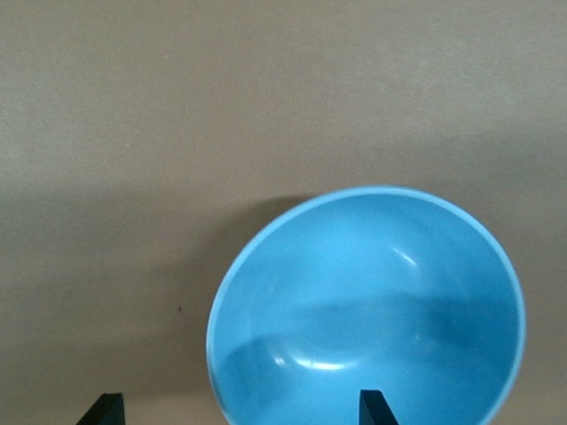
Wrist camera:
What is the vertical displacement of the blue cup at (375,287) from the gripper axis in the gripper frame? Report lengths in cm.
Answer:
up: 3.4
Please estimate how far the blue cup lies ahead of the gripper tips along its pointing axis. Report lengths in cm.
Answer:
6.0
left or right of the gripper, the blue cup?
Answer:
right
